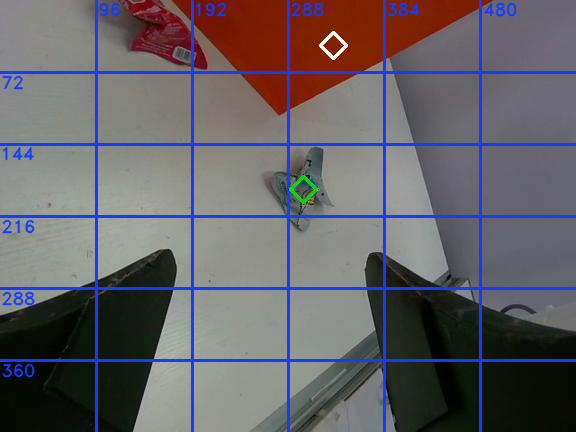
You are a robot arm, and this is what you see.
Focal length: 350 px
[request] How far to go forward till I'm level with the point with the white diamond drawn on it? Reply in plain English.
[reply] 27.7 cm more.
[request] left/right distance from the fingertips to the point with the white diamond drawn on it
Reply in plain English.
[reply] 5.6 cm right.
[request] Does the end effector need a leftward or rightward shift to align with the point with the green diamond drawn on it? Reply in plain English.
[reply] I'm going with right.
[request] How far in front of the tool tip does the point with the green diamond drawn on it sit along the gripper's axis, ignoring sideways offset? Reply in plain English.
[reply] About 22.1 cm, forward only.
